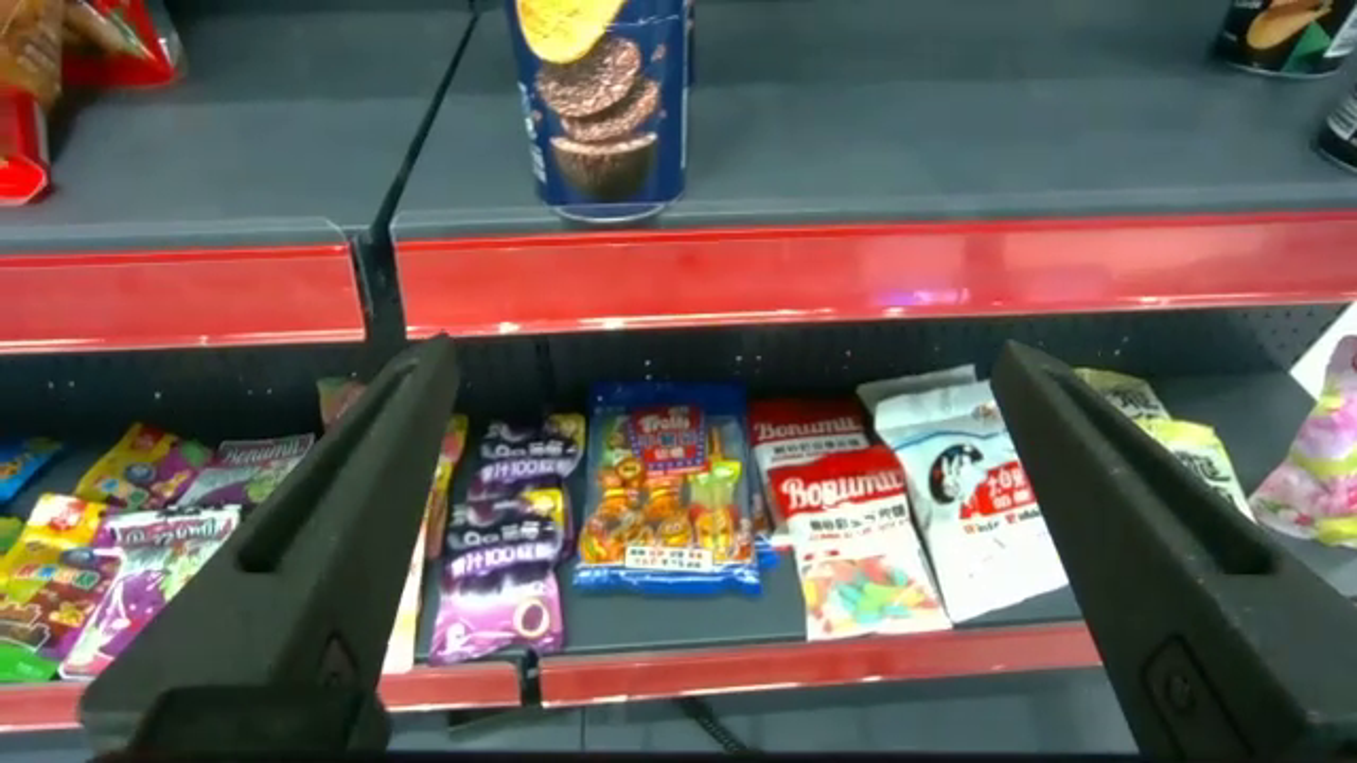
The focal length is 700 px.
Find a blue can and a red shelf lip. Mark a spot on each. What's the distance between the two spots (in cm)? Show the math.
Blue can: at (601, 83), depth ≈ 24.7 cm
Red shelf lip: at (639, 278), depth ≈ 29.0 cm
Difference in the image plane ≈ 6.3 cm
Depth difference = 29.0 - 24.7 = 4.3 cm
Straight-line distance = √(difference in the image plane² + depth difference²) = √(6.3² + 4.3²) = 7.6 cm
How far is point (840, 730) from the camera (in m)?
0.904
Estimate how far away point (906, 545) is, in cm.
61.6
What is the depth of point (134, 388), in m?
0.729
